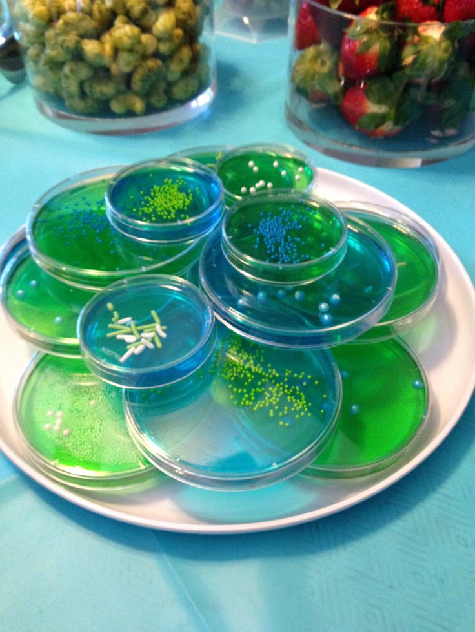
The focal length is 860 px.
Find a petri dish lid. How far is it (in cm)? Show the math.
Position in the image: (240, 415)
Edges: (135, 440), (339, 390)
Apparent size = √((339 - 135)² + (440 - 390)²) = 210 px
Real size ≈ 8.9 cm
Distance = focal length × real size / apparent size = 860 × 8.9 / 210 = 36.4 cm
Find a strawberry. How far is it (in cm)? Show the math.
Position in the image: (378, 107)
Edges: (341, 105), (417, 108)
Apparent size = √((417 - 341)² + (108 - 105)²) = 76 px
Real size ≈ 4.4 cm
Distance = focal length × real size / apparent size = 860 × 4.4 / 76 = 49.8 cm
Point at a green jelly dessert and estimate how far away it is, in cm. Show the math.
Position in the image: (95, 238)
Edges: (30, 214), (182, 270)
Apparent size = √((182 - 30)² + (270 - 214)²) = 162 px
Real size ≈ 8.1 cm
Distance = focal length × real size / apparent size = 860 × 8.1 / 162 = 43.0 cm
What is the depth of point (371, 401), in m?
0.380
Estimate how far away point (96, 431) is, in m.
0.369
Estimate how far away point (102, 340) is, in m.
0.380
